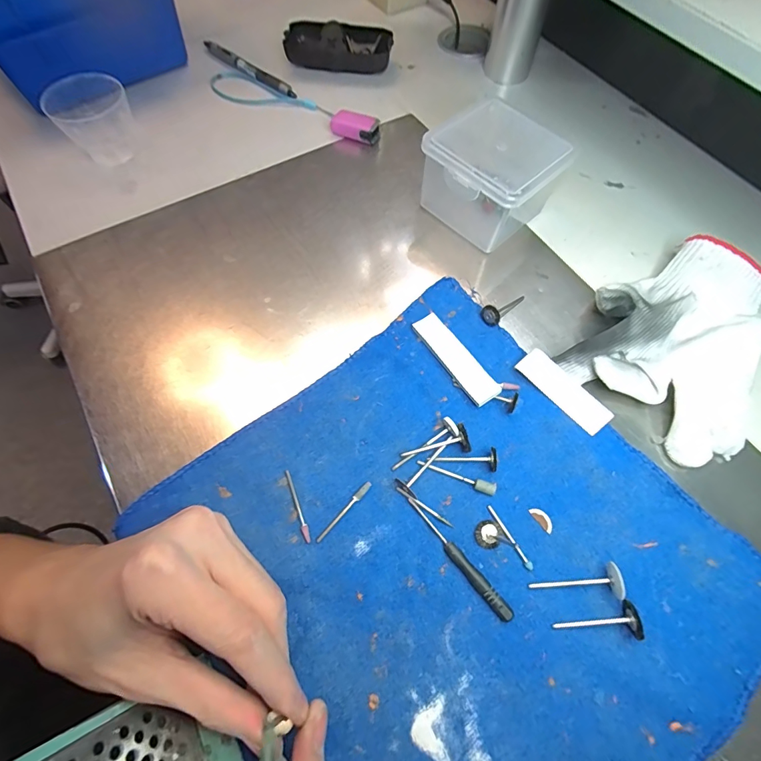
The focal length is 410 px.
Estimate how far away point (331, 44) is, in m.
0.427
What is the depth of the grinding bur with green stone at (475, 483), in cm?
25.1
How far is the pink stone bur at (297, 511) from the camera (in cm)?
24.5
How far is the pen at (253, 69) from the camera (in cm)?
43.9
